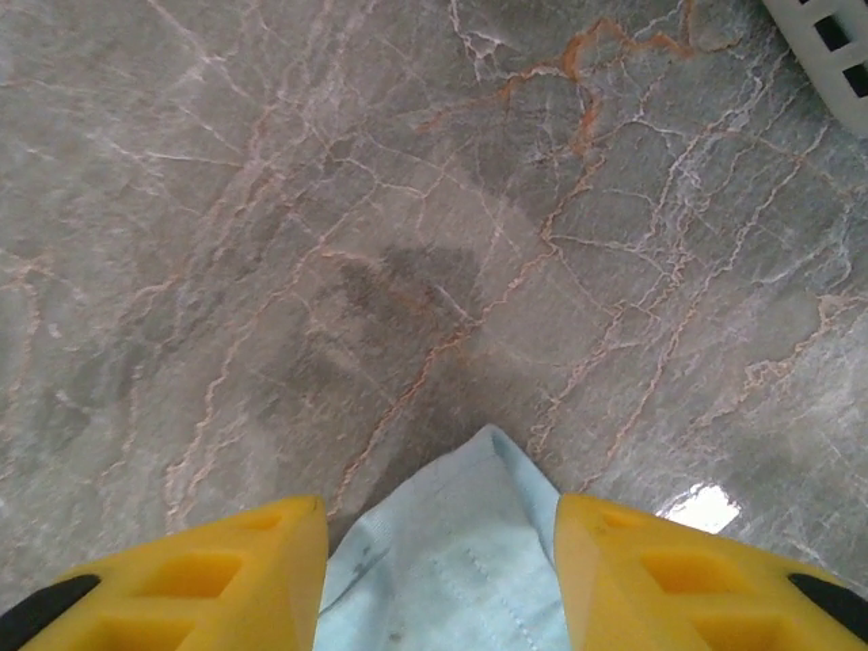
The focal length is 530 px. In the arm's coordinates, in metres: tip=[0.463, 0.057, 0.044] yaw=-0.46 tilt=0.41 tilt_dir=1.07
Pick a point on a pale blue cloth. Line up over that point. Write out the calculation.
Pale blue cloth: pixel (444, 568)
Spot straight below the gripper: (439, 471)
Offset right in the image ≈ 0.001 m
Offset up in the image ≈ -0.023 m
Image right, in the arm's axes = (cos(yaw), sin(yaw)) = (cos(-0.46), sin(-0.46)) = (0.896, -0.444)
Image up, in the arm's axes = (-sin(yaw), cos(yaw)) = (0.444, 0.896)
Move = offset right × image right + offset up × image up = 0.001 × (0.896, -0.444) + (-0.023) × (0.444, 0.896) = (-0.009, -0.021) m
New position = tip + move = (0.463, 0.057) + (-0.009, -0.021) = (0.454, 0.036) m
Length of the move = √((-0.009)² + (-0.021)²) = 0.023 m
Lined up before the move (within 0.02 m)? 0.023 ≥ 0.02, so no
